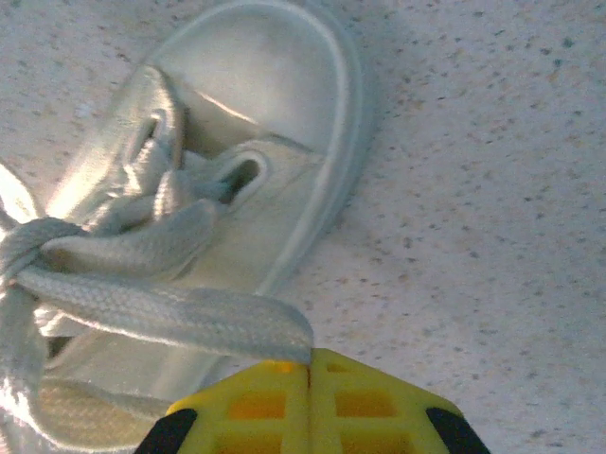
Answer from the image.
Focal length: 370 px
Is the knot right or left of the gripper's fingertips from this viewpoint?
left
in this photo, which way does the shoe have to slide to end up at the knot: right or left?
left
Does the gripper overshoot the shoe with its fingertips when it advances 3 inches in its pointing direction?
Yes.
